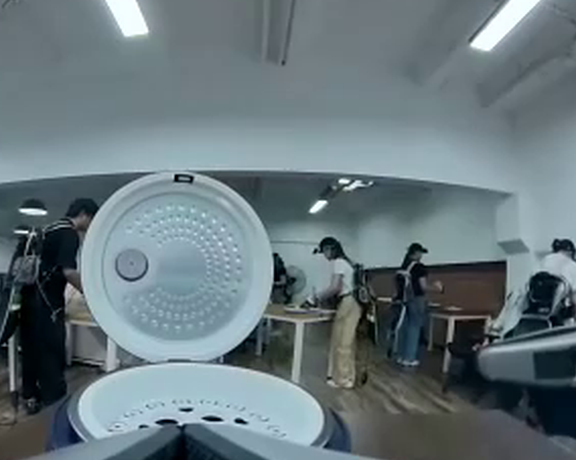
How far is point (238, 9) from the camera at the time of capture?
106.60 inches

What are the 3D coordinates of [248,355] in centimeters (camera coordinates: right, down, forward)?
(-42.0, 152.2, 353.4)

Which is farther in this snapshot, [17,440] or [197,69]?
[197,69]

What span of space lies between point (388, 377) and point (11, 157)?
16.061 feet

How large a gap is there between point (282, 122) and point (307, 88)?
493mm

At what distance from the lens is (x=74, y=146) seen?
2639mm

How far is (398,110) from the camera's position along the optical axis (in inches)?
121.29

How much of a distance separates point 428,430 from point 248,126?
9.685 ft

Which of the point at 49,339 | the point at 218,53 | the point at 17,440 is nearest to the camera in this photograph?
the point at 17,440

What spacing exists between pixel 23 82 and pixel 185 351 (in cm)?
397.6

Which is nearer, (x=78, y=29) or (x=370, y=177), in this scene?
(x=78, y=29)

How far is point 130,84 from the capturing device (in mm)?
2764

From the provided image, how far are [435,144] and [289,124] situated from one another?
138.2 centimetres

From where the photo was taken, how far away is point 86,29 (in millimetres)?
2261

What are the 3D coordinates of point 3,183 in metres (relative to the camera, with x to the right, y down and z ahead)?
(-3.092, -0.659, 2.442)

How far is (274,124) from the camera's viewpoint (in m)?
3.157

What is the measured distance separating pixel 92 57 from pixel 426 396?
478.4 cm

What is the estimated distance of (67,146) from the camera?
8.616ft

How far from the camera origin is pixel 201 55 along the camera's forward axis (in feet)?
9.504

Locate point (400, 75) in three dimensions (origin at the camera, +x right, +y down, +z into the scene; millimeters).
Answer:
(1150, -1483, 3008)

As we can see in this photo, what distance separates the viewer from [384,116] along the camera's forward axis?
126.51 inches

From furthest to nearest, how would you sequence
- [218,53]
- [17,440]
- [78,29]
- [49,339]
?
[218,53] → [78,29] → [49,339] → [17,440]

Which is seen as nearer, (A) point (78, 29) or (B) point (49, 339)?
(B) point (49, 339)
